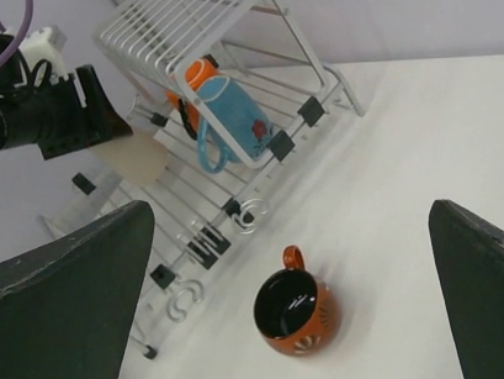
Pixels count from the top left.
Can you measure the dish rack near [144, 41] to the orange mug near [295, 310] in centimetres? No need to be exact.
37 centimetres
Is the orange mug near [295, 310]'s width under 4 centimetres?
No
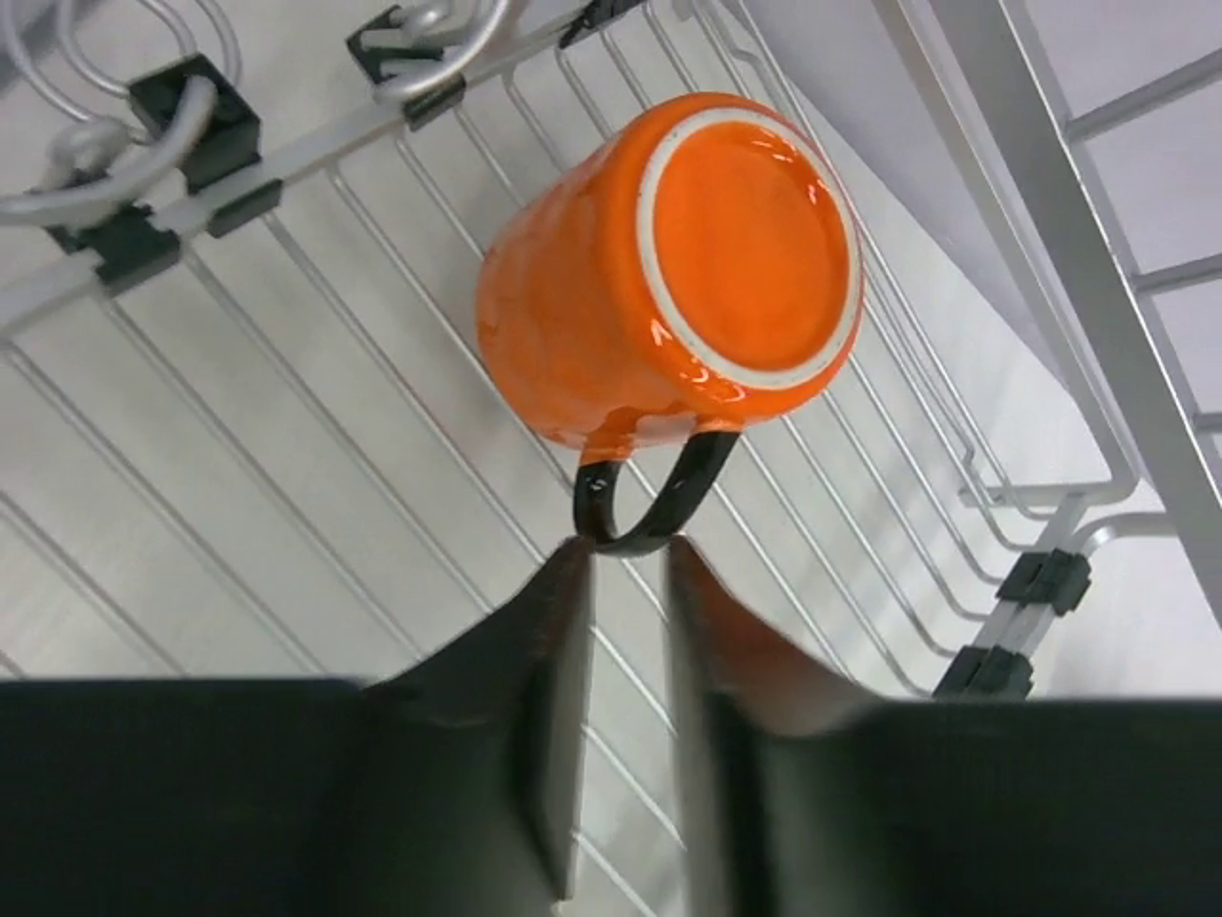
Can you measure the mug near [673, 295] to the dish rack near [270, 469] in centimetres? No need to be exact.
15 centimetres
Is the mug's width under 22 centimetres?
Yes
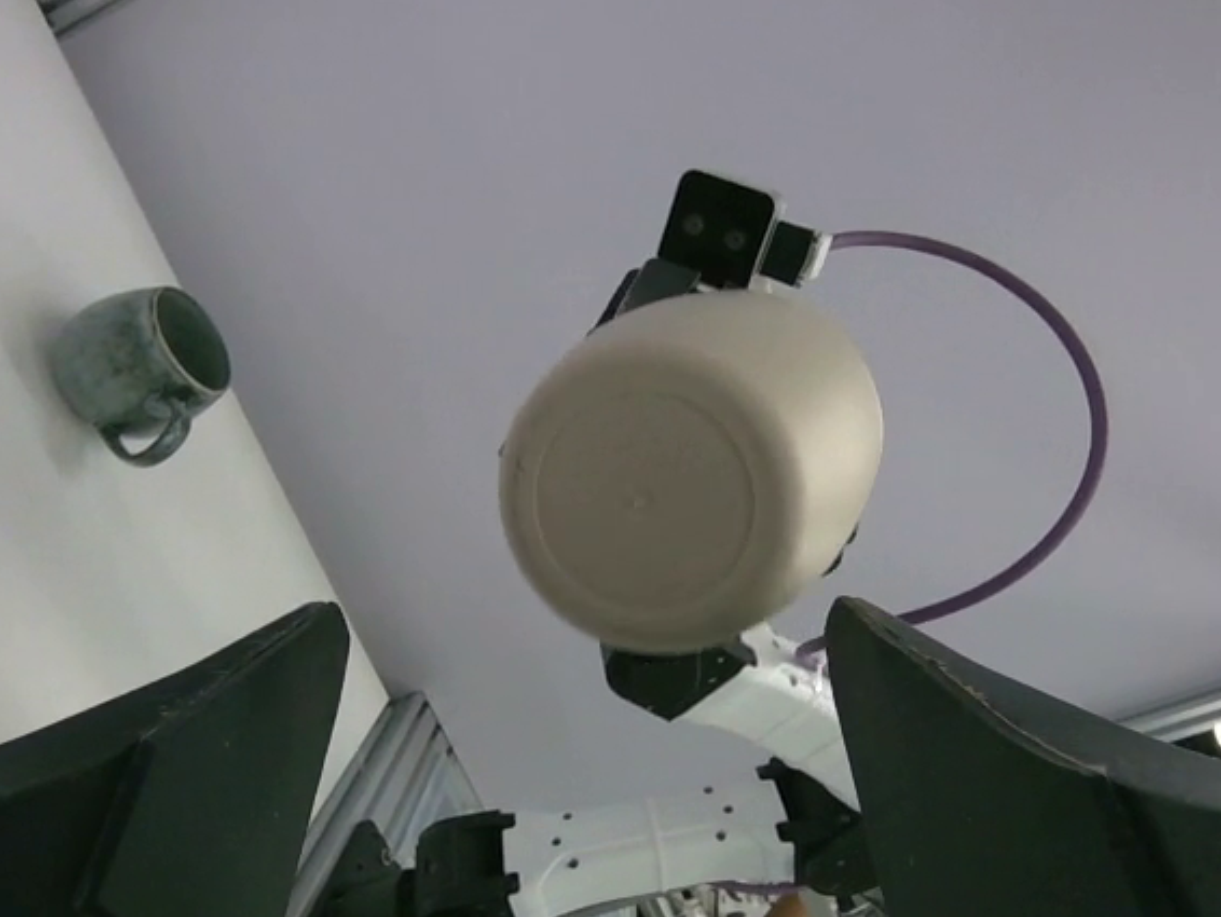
Is the dark mug's width under 6 centimetres?
No
